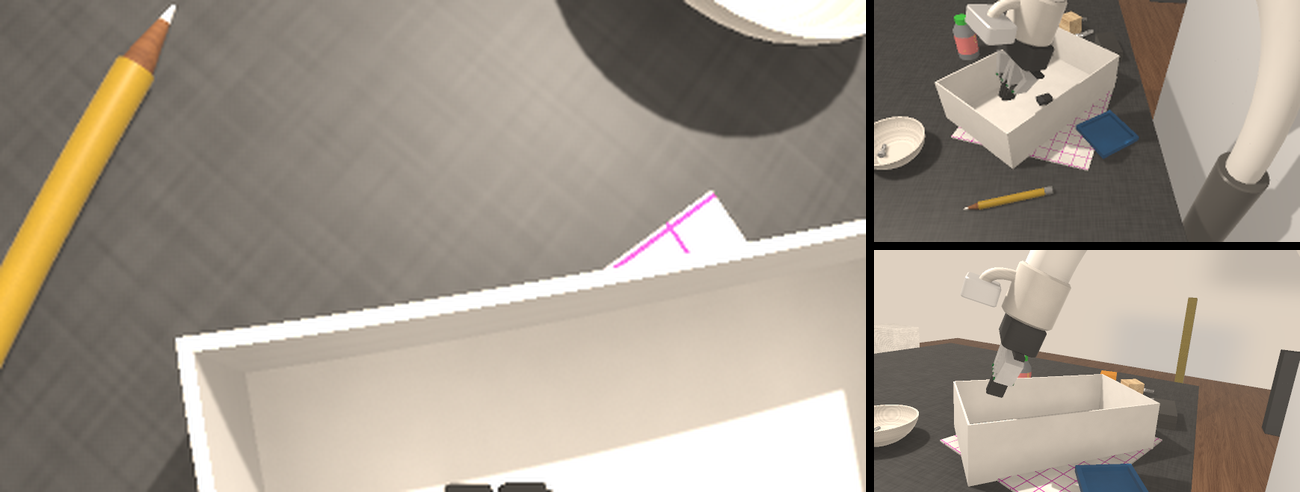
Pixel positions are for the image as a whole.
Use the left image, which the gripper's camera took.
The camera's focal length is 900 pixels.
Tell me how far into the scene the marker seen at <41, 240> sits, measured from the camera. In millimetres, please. 222 mm.
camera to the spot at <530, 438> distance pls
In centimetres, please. 23 cm.
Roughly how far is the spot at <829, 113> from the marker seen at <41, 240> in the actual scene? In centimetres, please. 24 cm.
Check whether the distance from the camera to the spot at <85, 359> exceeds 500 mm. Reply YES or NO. NO.
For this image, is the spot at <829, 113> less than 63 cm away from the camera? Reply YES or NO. YES.
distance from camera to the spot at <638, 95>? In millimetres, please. 259 mm.
